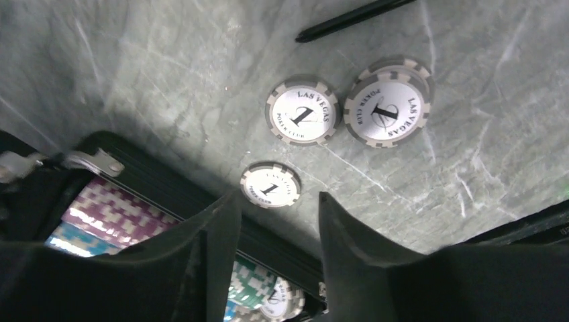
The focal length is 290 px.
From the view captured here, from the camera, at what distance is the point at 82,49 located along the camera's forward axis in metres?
0.146

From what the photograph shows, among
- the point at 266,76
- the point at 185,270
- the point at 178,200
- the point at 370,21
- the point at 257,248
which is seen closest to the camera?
the point at 185,270

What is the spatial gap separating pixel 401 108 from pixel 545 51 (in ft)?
0.205

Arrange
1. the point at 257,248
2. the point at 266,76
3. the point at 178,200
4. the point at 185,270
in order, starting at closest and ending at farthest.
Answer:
the point at 185,270 < the point at 266,76 < the point at 178,200 < the point at 257,248

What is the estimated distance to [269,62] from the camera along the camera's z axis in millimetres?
141

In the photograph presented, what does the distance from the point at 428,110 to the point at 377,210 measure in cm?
8.5

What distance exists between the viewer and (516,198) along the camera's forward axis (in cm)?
17.8

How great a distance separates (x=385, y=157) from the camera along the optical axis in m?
0.169

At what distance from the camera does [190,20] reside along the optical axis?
0.132 metres

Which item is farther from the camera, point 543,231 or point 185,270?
point 543,231

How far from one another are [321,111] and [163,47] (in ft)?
0.275

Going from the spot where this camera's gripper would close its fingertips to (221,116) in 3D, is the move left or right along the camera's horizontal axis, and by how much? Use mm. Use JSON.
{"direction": "left", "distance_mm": 32}

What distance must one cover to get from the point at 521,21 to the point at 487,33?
0.48 inches

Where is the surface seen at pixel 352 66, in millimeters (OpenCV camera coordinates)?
(30, -44, 137)

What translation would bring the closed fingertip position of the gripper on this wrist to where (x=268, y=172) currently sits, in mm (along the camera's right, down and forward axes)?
(-8, -10, 37)

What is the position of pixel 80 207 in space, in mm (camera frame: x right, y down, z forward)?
(-114, 26, 158)

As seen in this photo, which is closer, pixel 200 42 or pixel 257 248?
pixel 200 42

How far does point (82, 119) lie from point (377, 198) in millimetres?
190

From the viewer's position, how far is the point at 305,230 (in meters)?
0.220

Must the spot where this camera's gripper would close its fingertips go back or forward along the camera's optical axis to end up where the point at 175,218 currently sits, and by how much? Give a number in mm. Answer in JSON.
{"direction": "forward", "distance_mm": 20}

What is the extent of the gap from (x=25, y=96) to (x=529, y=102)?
0.895 feet

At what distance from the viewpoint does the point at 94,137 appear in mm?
163

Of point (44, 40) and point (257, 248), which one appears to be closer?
point (44, 40)

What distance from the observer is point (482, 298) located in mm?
30

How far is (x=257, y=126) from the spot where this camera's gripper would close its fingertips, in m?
0.043

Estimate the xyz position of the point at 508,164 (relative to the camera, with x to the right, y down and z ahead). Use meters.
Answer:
(0.123, 0.003, 0.162)

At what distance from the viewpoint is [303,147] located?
171 mm
